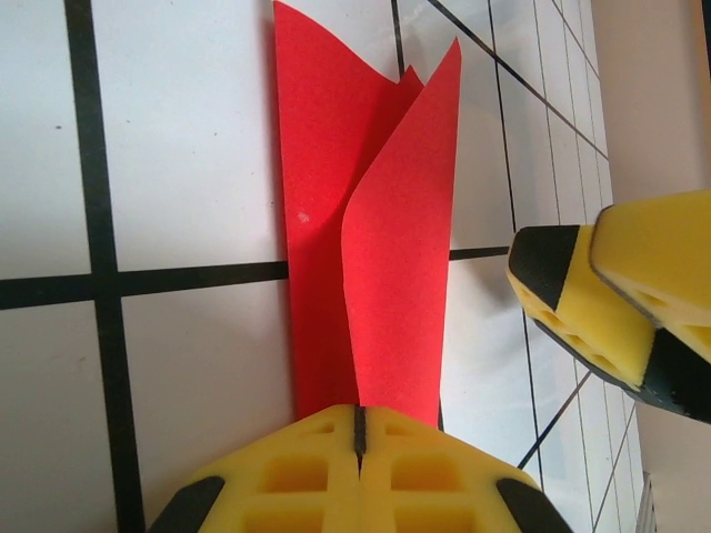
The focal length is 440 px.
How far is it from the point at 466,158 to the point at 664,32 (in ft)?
1.839

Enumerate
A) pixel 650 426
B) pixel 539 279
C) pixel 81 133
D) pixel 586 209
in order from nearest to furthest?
pixel 81 133 < pixel 539 279 < pixel 586 209 < pixel 650 426

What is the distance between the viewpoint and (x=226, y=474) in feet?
0.215

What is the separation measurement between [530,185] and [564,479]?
175mm

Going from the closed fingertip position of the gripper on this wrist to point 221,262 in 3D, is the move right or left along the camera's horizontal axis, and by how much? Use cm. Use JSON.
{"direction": "left", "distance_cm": 2.7}

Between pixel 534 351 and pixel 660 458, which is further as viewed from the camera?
pixel 660 458

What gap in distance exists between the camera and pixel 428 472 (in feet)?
0.235

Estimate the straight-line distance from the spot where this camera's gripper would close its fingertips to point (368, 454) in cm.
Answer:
2.4

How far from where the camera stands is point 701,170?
21.08 inches

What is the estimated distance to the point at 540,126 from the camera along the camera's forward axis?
0.941 feet

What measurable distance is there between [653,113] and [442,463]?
2.142 ft

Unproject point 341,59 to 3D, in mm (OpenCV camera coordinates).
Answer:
(-3, -55, 116)

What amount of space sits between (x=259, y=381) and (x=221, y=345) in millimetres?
12

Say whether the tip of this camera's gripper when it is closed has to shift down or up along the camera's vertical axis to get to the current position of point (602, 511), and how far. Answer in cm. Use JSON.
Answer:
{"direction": "down", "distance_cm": 15.1}

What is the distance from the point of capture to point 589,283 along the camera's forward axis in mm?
143

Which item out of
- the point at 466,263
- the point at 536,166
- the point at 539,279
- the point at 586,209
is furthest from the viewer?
the point at 586,209

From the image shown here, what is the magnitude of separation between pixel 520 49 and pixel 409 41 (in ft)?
0.487

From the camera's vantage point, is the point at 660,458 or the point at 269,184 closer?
the point at 269,184

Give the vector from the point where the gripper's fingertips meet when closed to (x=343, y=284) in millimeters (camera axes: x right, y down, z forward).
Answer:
(-4, -30, 15)

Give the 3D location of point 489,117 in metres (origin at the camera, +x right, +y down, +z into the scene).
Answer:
(0.065, -0.073, 0.209)

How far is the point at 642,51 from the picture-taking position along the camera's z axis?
559 millimetres

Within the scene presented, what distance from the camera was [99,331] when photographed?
0.066m

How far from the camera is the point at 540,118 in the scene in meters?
0.289

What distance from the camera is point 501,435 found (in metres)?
0.187

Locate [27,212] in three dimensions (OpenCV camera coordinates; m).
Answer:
(-0.045, -0.008, 0.060)

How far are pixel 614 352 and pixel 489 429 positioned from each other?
5.9cm

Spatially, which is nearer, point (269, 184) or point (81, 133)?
point (81, 133)
